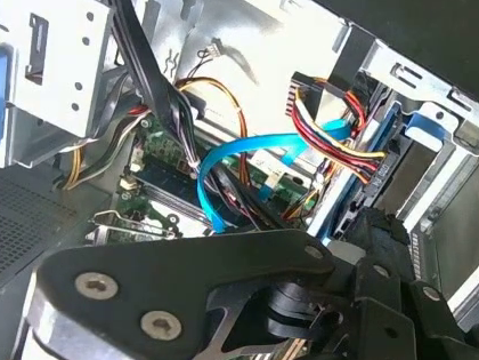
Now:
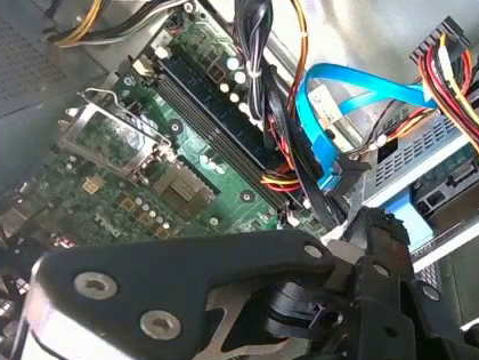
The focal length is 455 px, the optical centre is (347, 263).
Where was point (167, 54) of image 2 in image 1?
[139, 167]
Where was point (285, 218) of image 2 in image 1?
hidden
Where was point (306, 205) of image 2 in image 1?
hidden
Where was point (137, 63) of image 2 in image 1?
[122, 182]
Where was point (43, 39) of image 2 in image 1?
[54, 188]
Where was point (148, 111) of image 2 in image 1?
[148, 214]
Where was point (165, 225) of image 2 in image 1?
hidden
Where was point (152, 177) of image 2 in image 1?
hidden
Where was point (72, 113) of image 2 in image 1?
[91, 237]
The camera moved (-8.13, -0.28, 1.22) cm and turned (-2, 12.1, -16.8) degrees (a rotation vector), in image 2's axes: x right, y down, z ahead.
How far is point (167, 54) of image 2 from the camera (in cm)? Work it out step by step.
In image 1: (139, 167)
Lens distortion: small
Corrected for the turn = (139, 167) rotated by (2, -12.1, 16.8) degrees = (53, 58)
Disparity in x = 53 - 167 = -114 px
Pixels from centre = 53 - 347 = -294 px
Depth = (focal length · move right - pixels from centre · move ahead) / disparity = (455 · (-8.13) - (-294) · 1.22) / (-114) = (-3699.15 - (-358.68)) / (-114) = -3340.47 / (-114) = 29.3 cm
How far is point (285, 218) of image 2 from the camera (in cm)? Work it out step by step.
In image 1: hidden, so can't triangulate
Estimated depth ≈ 36.1 cm
